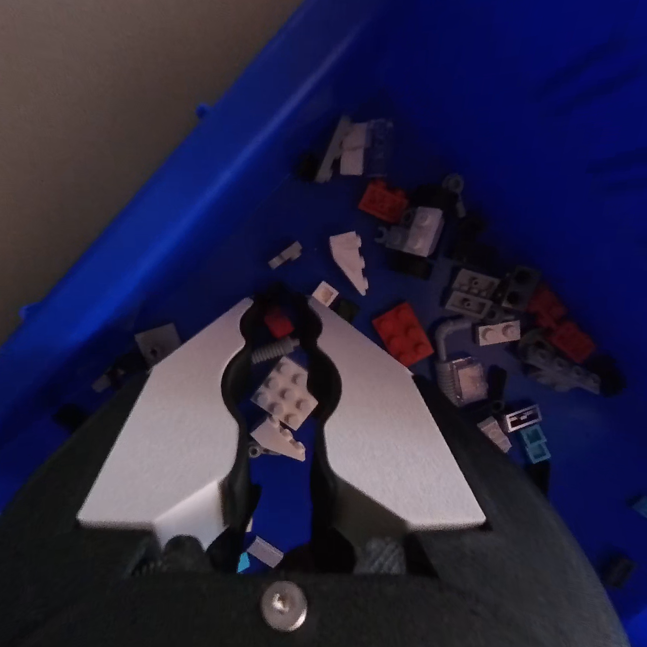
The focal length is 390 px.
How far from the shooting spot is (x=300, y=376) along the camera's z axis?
0.16 meters

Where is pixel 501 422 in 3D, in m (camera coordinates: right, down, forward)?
(0.073, 0.042, 0.171)

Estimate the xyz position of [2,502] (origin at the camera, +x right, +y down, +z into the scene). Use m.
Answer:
(-0.107, 0.059, 0.117)

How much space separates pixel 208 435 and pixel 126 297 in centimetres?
5.5

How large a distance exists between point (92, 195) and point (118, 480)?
0.408 ft

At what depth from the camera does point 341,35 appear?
3.84 inches

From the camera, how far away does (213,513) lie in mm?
67

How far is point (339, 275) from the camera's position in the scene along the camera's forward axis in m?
0.16

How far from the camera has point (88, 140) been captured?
0.14 meters

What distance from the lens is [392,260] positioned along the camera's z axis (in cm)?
15.5

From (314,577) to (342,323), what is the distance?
0.246ft

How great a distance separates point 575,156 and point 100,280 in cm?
12.7

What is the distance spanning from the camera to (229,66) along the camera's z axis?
0.14 meters

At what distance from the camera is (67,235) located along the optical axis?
14.8 cm

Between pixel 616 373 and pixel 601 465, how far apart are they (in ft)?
0.15

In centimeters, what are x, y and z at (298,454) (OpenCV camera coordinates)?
(-1.2, 5.6, 16.4)

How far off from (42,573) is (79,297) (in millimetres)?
73

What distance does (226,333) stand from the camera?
10.9cm

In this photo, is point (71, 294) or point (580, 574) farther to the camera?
point (71, 294)
